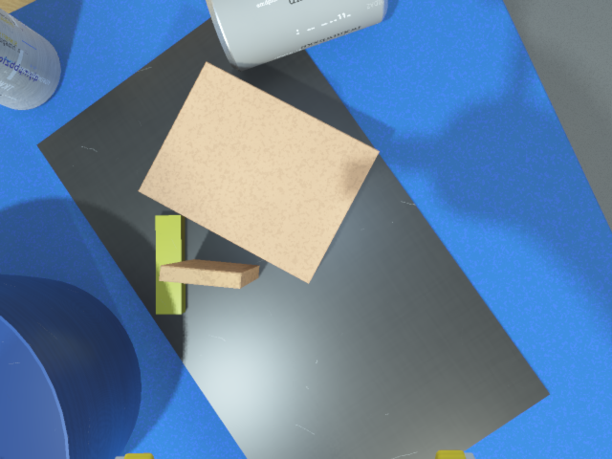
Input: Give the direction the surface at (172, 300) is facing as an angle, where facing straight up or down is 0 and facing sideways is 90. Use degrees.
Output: 0°
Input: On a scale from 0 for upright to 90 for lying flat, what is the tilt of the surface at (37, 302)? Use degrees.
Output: 5°
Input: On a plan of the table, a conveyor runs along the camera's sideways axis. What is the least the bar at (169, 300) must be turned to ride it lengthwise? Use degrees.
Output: 90°
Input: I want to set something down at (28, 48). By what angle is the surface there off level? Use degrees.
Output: 90°
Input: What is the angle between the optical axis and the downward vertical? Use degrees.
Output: 4°
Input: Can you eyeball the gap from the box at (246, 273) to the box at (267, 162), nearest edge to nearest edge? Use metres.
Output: 0.013 metres
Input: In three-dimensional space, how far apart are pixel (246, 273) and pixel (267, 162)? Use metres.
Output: 0.078 metres
